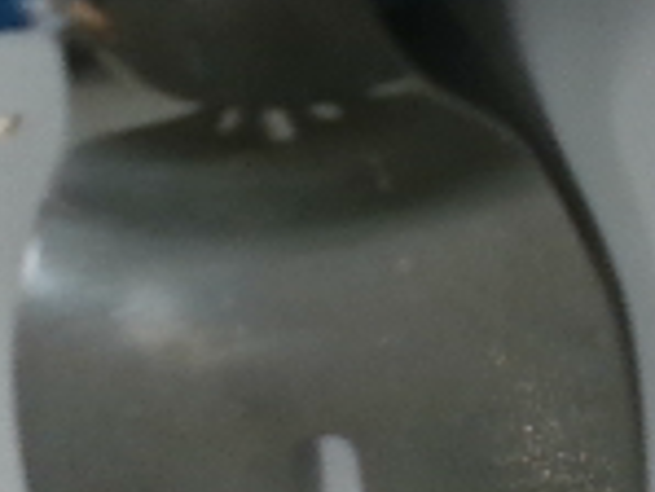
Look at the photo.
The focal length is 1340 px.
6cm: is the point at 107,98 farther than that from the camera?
Yep
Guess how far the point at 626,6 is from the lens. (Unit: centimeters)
8.5cm
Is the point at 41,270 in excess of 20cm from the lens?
Nope
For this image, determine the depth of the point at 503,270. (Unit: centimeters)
8.7cm
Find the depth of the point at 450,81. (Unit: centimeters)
8.7cm
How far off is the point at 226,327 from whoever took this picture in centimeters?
9.0cm
